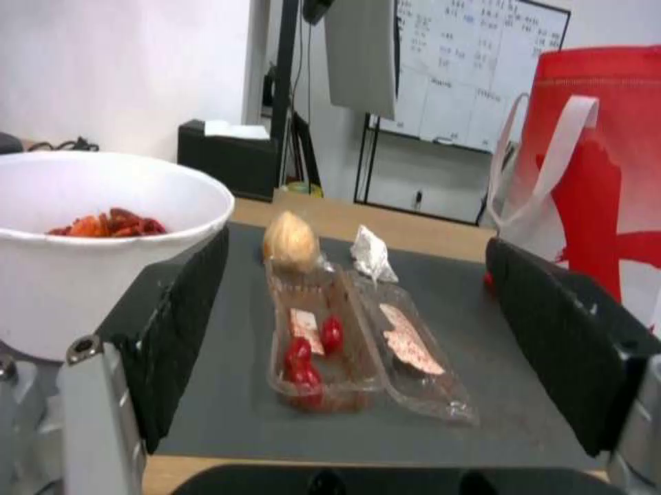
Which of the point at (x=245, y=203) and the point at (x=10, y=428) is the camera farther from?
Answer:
the point at (x=245, y=203)
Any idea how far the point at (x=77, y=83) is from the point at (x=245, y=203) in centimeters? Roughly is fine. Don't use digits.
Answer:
forty-five centimetres
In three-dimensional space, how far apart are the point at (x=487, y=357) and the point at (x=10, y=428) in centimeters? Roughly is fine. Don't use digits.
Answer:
forty-two centimetres
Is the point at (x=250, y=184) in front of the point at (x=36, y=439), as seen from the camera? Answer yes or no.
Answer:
no
